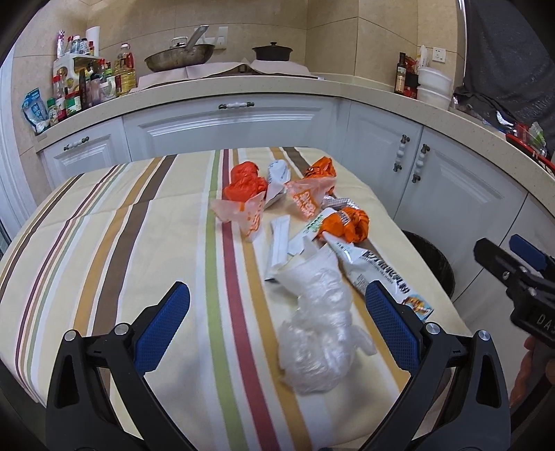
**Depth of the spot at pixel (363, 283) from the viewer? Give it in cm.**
18.2

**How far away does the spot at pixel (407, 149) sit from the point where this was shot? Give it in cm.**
51.8

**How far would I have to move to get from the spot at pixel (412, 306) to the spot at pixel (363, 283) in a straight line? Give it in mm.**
55

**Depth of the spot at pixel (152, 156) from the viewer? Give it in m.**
0.623

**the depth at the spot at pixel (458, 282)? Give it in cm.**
41.8

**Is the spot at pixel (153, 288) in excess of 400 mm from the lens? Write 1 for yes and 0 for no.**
0

